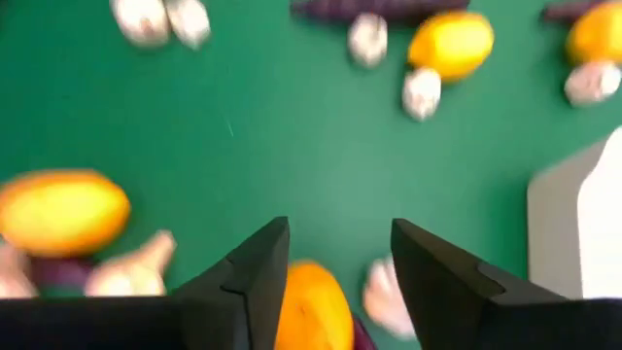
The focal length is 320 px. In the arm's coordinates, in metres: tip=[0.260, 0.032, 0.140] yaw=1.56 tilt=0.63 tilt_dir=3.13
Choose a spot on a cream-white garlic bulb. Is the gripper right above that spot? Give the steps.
Cream-white garlic bulb: at (422, 82)
Going straight down, the gripper lands at: (327, 248)
Offset right in the picture ≈ 0.077 m
Offset up in the picture ≈ 0.130 m
Picture right, in the arm's axes = (cos(yaw), sin(yaw)) = (cos(1.56), sin(1.56)) = (0.011, 1.000)
Picture up, in the arm's axes = (-sin(yaw), cos(yaw)) = (-1.000, 0.011)
Move = offset right × picture right + offset up × picture up = 0.077 × (0.011, 1.000) + 0.130 × (-1.000, 0.011) = (-0.129, 0.078) m
New position = tip + move = (0.260, 0.032) + (-0.129, 0.078) = (0.131, 0.110) m
Distance to move = √((-0.129)² + 0.078²) = 0.151 m
Lined up (within 0.02 m)? 0.151 ≥ 0.02, so no
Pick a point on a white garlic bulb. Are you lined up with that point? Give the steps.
White garlic bulb: at (367, 34)
Going straight down, the gripper lands at: (327, 248)
Offset right in the picture ≈ 0.035 m
Offset up in the picture ≈ 0.178 m
Picture right, in the arm's axes = (cos(yaw), sin(yaw)) = (cos(1.56), sin(1.56)) = (0.011, 1.000)
Picture up, in the arm's axes = (-sin(yaw), cos(yaw)) = (-1.000, 0.011)
Move = offset right × picture right + offset up × picture up = 0.035 × (0.011, 1.000) + 0.178 × (-1.000, 0.011) = (-0.178, 0.037) m
New position = tip + move = (0.260, 0.032) + (-0.178, 0.037) = (0.082, 0.069) m
Distance to move = √((-0.178)² + 0.037²) = 0.182 m
Lined up (within 0.02 m)? 0.182 ≥ 0.02, so no
